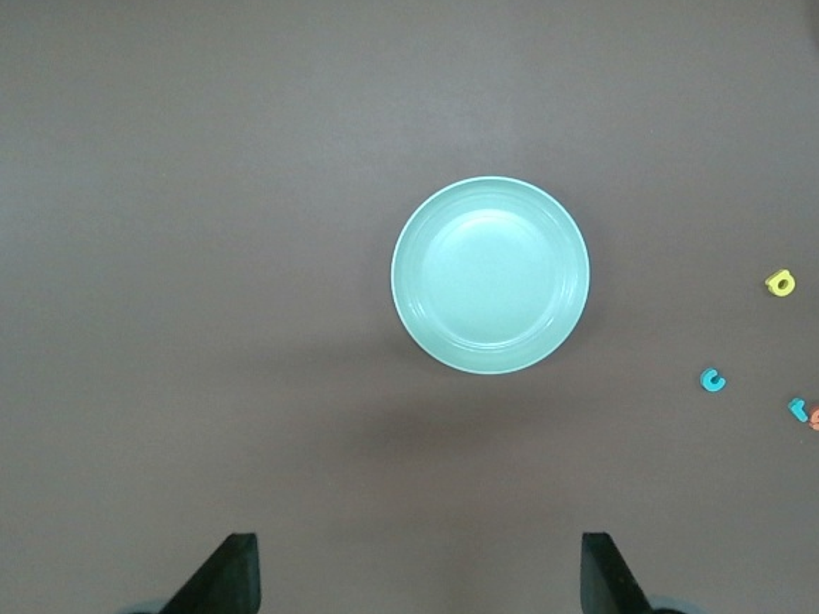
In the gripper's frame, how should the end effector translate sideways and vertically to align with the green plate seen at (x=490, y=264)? 0.045 meters right / 0.102 meters up
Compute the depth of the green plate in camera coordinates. 0.562 meters
